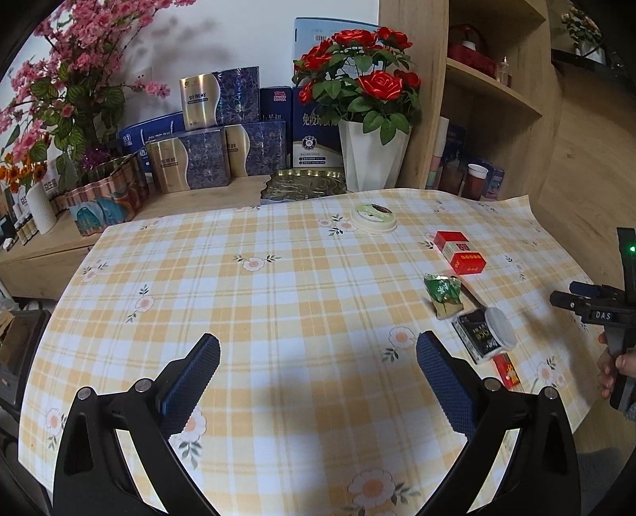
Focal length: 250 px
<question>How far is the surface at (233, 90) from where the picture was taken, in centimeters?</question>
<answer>48.4 centimeters</answer>
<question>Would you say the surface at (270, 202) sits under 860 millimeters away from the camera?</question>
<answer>yes</answer>
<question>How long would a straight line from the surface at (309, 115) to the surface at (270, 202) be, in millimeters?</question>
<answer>318 millimeters</answer>
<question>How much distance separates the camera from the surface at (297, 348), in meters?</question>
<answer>0.242 meters</answer>
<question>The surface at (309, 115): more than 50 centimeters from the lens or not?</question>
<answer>yes</answer>
